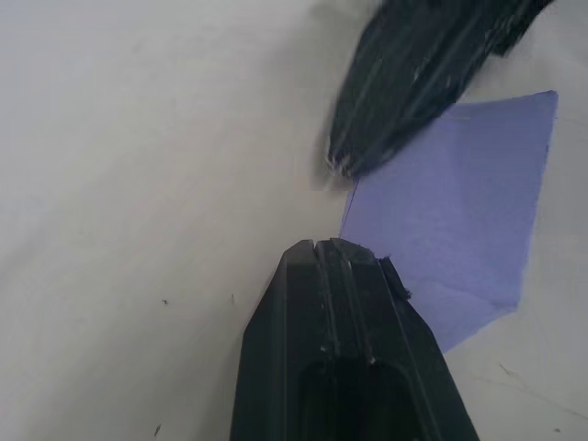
Query: How far off is pixel column 150, row 276 from pixel column 300, row 222? (in cm)
Result: Roughly 4.3 cm.
Query: Let me know the depth of pixel column 23, row 359. (in cm)
Result: Roughly 8.5 cm.
Query: what depth is pixel column 354, row 257 at
(in cm)
Result: Roughly 7.6 cm.
Query: How far does pixel column 548, row 370 lie from the point of view of this shot? (in cm)
Result: Roughly 8.1 cm.
